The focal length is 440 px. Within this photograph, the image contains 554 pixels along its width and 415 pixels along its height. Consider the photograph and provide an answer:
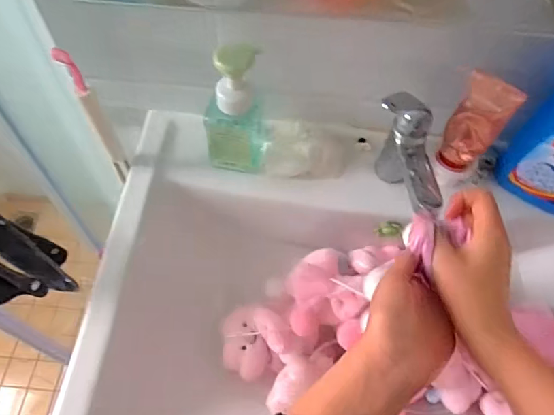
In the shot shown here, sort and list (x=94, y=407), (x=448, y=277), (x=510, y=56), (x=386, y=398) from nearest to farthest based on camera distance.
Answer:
(x=386, y=398) → (x=448, y=277) → (x=94, y=407) → (x=510, y=56)

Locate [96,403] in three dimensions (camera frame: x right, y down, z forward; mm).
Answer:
(-192, 208, 468)

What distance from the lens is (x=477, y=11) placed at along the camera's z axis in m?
0.521

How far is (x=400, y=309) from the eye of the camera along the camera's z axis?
12.33 inches

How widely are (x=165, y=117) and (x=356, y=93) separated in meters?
0.281

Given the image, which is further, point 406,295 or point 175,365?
point 175,365

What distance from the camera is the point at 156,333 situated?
0.550 m

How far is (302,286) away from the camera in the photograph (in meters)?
0.517

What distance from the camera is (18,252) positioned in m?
0.549

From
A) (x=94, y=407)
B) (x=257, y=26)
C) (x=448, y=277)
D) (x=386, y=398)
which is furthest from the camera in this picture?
(x=257, y=26)

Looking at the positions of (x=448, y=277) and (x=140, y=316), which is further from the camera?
(x=140, y=316)

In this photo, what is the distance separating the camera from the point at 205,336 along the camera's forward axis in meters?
0.598

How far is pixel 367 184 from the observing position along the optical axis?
2.003ft

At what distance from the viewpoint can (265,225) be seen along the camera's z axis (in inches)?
24.84

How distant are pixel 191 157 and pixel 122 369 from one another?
0.285 meters

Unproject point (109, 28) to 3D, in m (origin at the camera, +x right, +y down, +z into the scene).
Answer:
(-0.212, -0.226, 0.555)

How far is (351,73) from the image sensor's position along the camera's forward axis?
61.4 centimetres

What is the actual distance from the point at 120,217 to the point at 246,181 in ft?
0.563

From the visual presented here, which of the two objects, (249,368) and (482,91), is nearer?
(482,91)

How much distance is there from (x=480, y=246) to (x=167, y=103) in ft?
1.518

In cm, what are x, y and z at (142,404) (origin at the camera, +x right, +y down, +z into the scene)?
(-15.8, 23.1, 51.7)

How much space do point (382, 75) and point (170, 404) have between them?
1.681ft

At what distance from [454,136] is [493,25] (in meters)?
0.134
